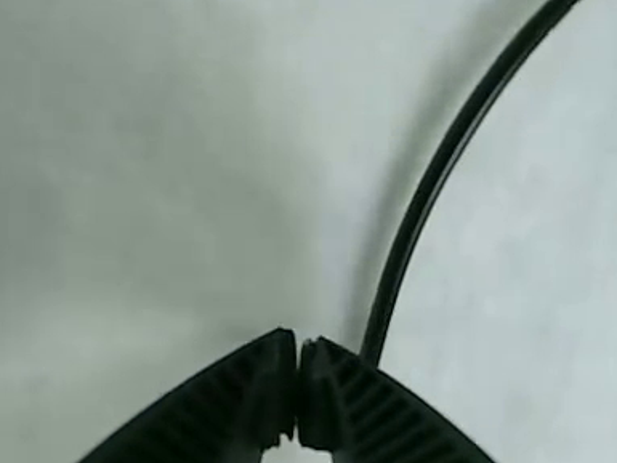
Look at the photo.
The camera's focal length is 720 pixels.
Input: Find the distance between the spot at pixel <287, 383> and the camera. Use cm. No need to be exact.
Output: about 13 cm
Input: Report the depth value at the spot at pixel <479, 202>. Use cm. No need to be exact.
Output: about 13 cm
Input: Estimate the distance between the camera and the spot at pixel <96, 213>. Use cm. No need to be exact.
Output: about 13 cm
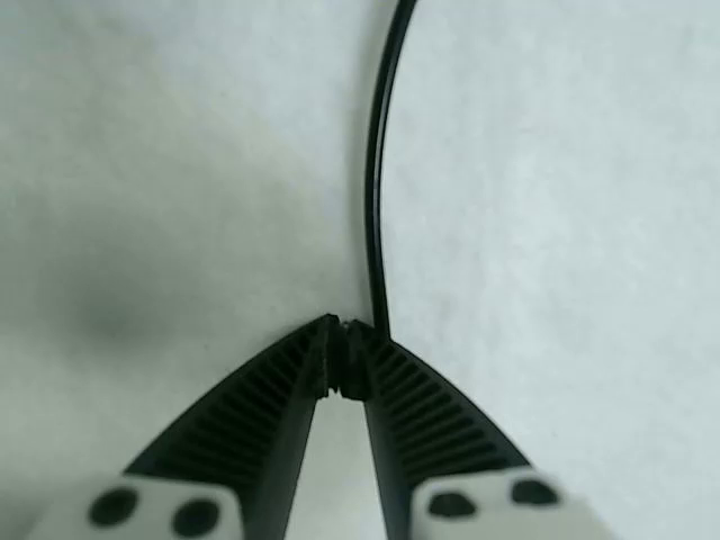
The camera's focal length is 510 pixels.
Input: Find the distance between the spot at pixel <410, 158> and the camera. Use cm. No need to be exact.
Output: about 12 cm
Input: Report the depth value at the spot at pixel <428, 240>. Use cm. No need to be exact.
Output: about 13 cm
Input: Estimate the distance between the camera and the spot at pixel <689, 215>. Use cm. No need to be exact.
Output: about 12 cm
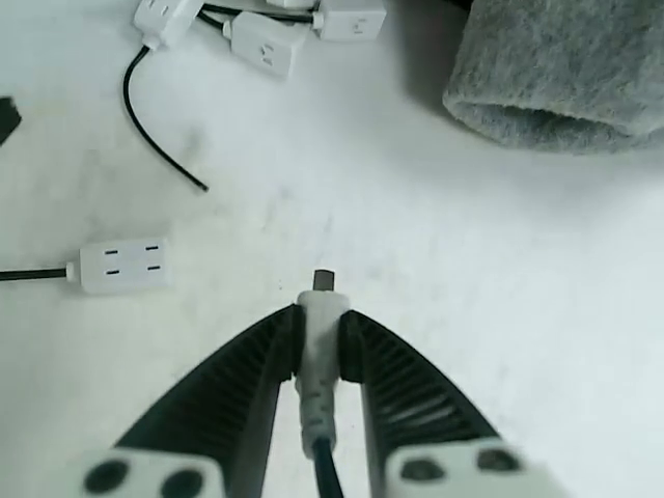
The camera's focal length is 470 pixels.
Input: Find the distance between the spot at pixel <31, 376> and the camera. Use cm. No need to be exact.
Output: about 25 cm
Input: Report the depth value at the lone socket located at <123, 264>. Use cm. No need to be exact.
Output: about 27 cm
Input: Estimate the distance between the camera and the white plug located at <319, 348>. Use cm. No need to be exact.
Output: about 13 cm
